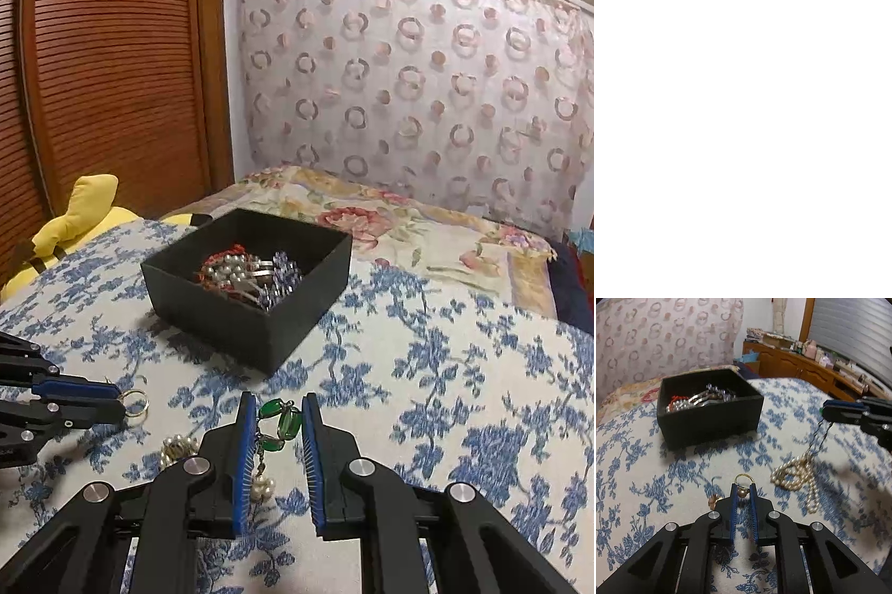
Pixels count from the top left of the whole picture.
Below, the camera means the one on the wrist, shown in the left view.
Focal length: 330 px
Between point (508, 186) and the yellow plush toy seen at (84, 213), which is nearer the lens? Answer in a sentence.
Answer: Measured from the camera, the closer of the yellow plush toy seen at (84, 213) and point (508, 186) is the yellow plush toy seen at (84, 213).
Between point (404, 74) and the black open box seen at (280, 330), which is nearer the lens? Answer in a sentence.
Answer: Measured from the camera, the closer of the black open box seen at (280, 330) and point (404, 74) is the black open box seen at (280, 330).
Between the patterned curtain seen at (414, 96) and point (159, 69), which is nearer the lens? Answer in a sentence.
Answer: Measured from the camera, the closer of point (159, 69) and the patterned curtain seen at (414, 96) is point (159, 69).
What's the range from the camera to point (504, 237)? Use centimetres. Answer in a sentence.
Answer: The z-distance from the camera to point (504, 237) is 106.1 centimetres.
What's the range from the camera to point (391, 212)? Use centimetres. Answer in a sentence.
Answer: Relative to the camera, point (391, 212) sits at a depth of 117.9 centimetres.
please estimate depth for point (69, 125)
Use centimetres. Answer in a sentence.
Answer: The depth of point (69, 125) is 67.4 centimetres.
